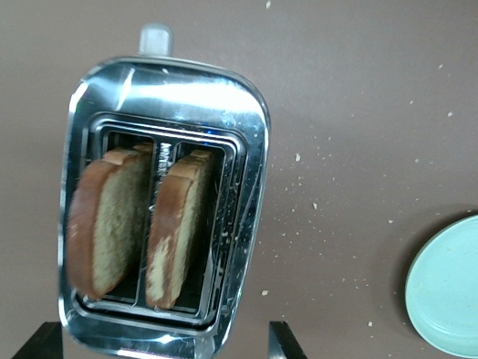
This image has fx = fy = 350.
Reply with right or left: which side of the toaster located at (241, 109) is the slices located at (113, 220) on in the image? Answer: left
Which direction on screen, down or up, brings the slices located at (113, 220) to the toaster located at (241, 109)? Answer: up
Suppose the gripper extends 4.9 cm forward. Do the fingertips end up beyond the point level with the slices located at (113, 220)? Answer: nope
